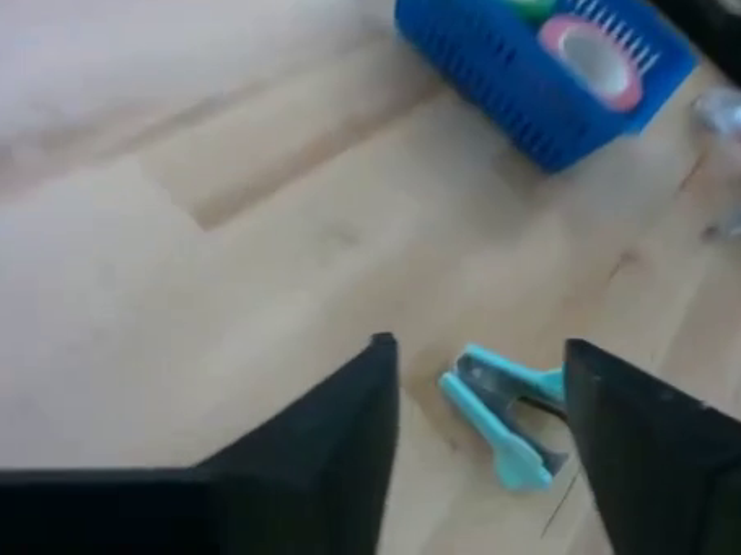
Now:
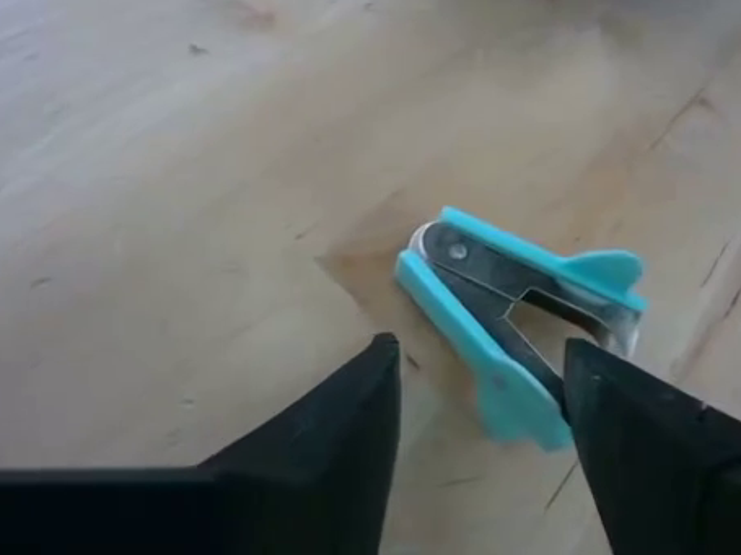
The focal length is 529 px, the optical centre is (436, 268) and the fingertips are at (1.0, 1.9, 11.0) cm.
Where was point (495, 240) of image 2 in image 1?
[498, 363]
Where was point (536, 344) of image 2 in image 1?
[529, 427]
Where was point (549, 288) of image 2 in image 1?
[533, 392]
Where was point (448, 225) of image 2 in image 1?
[470, 355]
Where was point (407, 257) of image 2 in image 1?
[449, 376]
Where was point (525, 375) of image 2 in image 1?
[523, 442]
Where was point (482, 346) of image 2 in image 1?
[497, 429]
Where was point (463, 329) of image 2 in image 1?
[485, 419]
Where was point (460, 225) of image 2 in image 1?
[477, 355]
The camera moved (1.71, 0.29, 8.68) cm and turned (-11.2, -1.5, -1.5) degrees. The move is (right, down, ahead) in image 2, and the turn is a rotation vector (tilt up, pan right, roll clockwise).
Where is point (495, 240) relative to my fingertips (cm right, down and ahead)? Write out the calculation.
In image 1: (498, 363)
Lens distortion: small
Corrected for the turn = (498, 363) rotated by (11.2, 1.5, 1.5) degrees = (510, 260)
Shift in y = 260 - 240 = 20 px
Pixels from centre = 260 - 268 = -8 px
Depth = (focal length · move down - pixels from centre · move ahead) / shift = (529 · 0.29 - (-8) · 8.68) / 20 = (153.41 - (-69.44)) / 20 = 222.85 / 20 = 11.1 cm
Right of the camera = (x - centre x) · depth / focal length = (495 - 436) · 11.1 / 529 = 1.2 cm
Down from the camera = (y - centre y) · depth / focal length = (240 - 268) · 11.1 / 529 = -0.6 cm
Offset = (right, down, depth) - fingertips = (1.2, -0.6, 11.1) - (1.0, 1.9, 11.0) = (0.2, -2.5, 0.1) cm
Between the fingers? no
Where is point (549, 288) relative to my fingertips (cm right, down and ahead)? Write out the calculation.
In image 1: (533, 392)
Lens distortion: small
Corrected for the turn = (533, 392) rotated by (11.2, 1.5, 1.5) degrees = (543, 289)
Shift in x = 543 - 549 = -6 px, too small to triangulate
Depth ≈ 11.9 cm
Right of the camera = (x - centre x) · depth / focal length = (549 - 436) · 11.9 / 529 = 2.5 cm
Down from the camera = (y - centre y) · depth / focal length = (288 - 268) · 11.9 / 529 = 0.4 cm
Offset = (right, down, depth) - fingertips = (2.5, 0.4, 11.9) - (1.0, 1.9, 11.0) = (1.5, -1.5, 0.9) cm
Between the fingers? maybe
